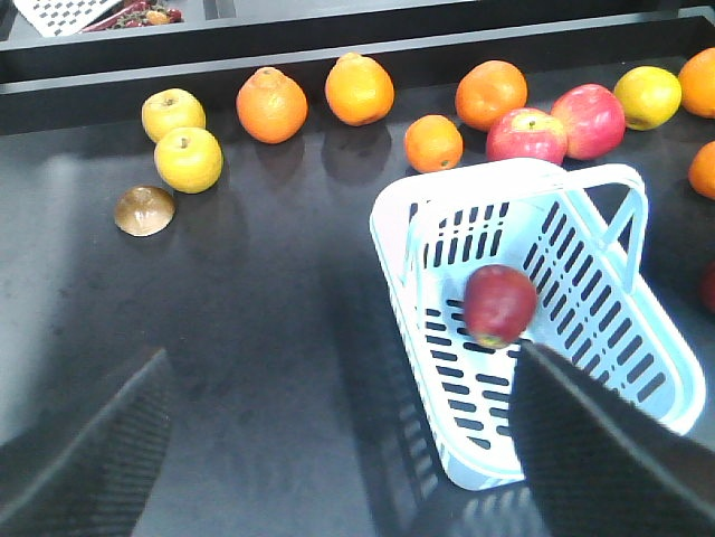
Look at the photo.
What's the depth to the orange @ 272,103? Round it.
71 centimeters

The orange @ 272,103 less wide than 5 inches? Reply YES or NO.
YES

